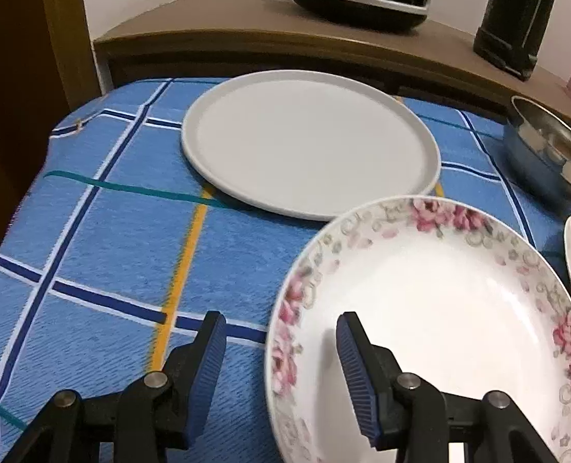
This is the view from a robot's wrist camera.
Operator: Along the optical axis, what's the offset from the blue checked cloth @ (96,255) to the wooden counter @ (224,24)?
Robot: 15.3 cm
Operator: How long would a straight line from the blue checked cloth @ (96,255) to the plain grey flat plate @ (309,145) be?
Robot: 16.1 cm
Operator: what depth is the plain grey flat plate @ (309,145) at
Robot: 22.4 cm
